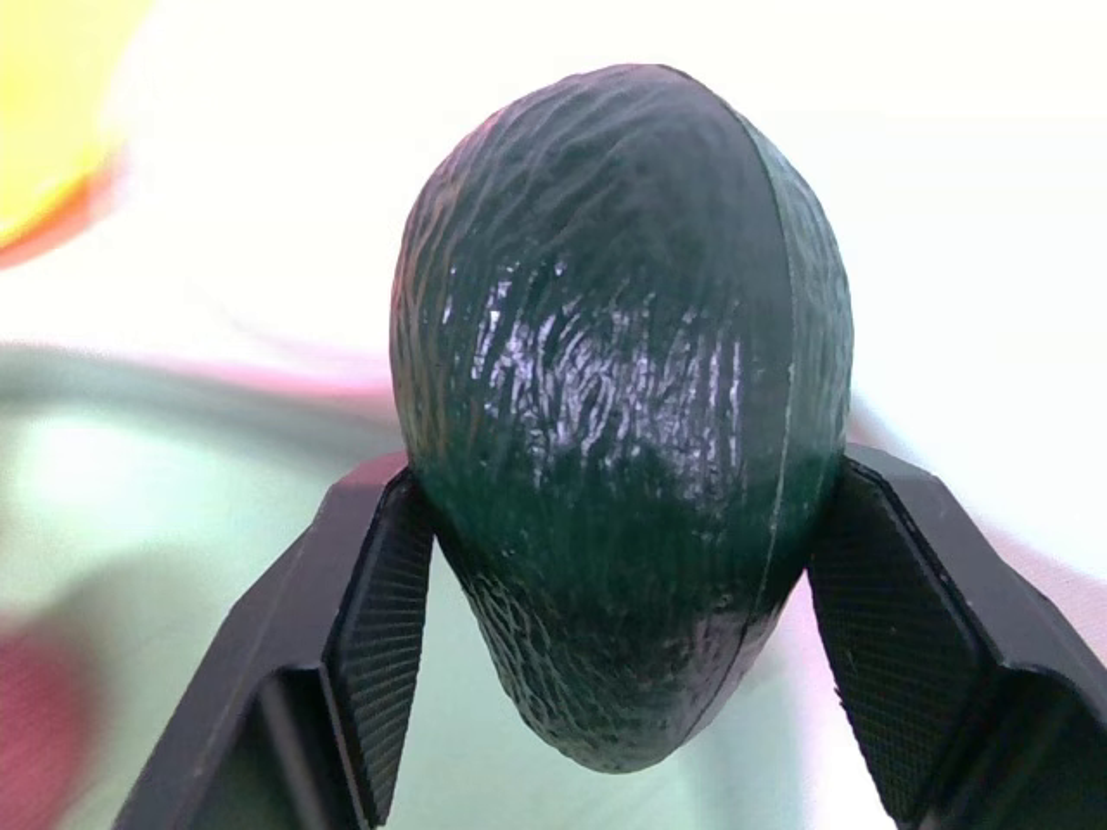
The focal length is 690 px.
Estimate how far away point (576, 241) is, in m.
0.07
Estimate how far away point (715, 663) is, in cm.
7.6
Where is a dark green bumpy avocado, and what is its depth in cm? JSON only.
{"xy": [625, 327], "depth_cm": 6.4}
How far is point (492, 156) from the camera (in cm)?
7.5
